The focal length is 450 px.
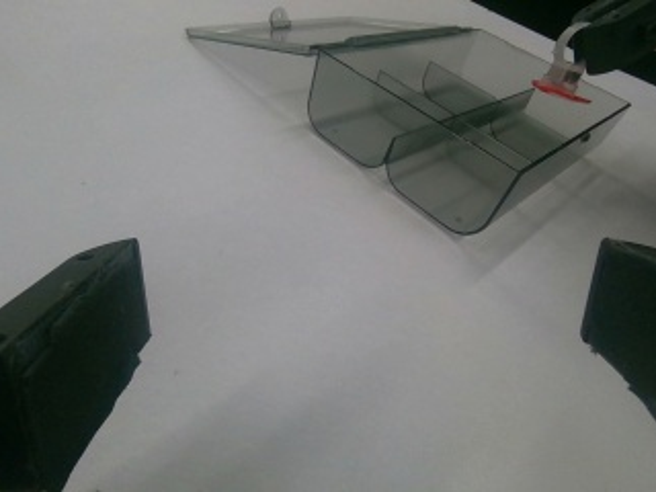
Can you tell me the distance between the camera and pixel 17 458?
2.33 inches

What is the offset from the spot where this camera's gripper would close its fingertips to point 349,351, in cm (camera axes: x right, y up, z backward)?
(0.0, -3.5, -4.5)

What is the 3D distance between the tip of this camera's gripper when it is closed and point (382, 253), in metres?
0.088

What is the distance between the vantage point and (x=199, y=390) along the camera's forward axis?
0.133m

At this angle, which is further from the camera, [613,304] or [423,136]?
[423,136]

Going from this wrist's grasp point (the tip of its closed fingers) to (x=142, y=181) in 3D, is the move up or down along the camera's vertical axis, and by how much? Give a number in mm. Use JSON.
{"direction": "up", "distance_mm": 30}

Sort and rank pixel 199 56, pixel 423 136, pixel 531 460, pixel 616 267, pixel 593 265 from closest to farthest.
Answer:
pixel 616 267 < pixel 531 460 < pixel 423 136 < pixel 593 265 < pixel 199 56

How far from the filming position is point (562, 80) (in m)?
0.206

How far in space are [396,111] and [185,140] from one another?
0.106 metres

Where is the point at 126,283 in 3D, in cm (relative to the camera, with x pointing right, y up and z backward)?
(-3.7, -0.7, -8.0)

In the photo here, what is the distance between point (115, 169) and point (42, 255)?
0.186ft

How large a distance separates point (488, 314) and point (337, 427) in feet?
0.286

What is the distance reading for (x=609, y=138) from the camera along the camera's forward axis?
0.365 m

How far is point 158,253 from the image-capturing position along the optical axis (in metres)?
0.167

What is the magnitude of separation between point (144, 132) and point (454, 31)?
23.0cm

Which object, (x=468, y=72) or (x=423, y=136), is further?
(x=468, y=72)

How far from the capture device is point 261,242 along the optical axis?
0.185 m

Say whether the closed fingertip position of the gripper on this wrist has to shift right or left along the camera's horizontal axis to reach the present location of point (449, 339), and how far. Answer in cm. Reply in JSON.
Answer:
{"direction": "right", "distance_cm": 4.0}

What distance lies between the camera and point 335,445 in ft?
0.430

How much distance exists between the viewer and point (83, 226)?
167 mm

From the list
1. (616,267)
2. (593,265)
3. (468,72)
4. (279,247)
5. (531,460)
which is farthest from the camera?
(468,72)

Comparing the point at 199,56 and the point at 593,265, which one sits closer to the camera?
the point at 593,265

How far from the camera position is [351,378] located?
0.489 feet

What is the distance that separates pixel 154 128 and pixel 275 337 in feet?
0.447

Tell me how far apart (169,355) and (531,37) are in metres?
0.597

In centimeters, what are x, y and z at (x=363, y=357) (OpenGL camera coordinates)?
(1.2, -3.9, -15.6)

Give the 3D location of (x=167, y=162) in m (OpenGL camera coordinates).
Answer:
(-0.076, 0.039, -0.207)
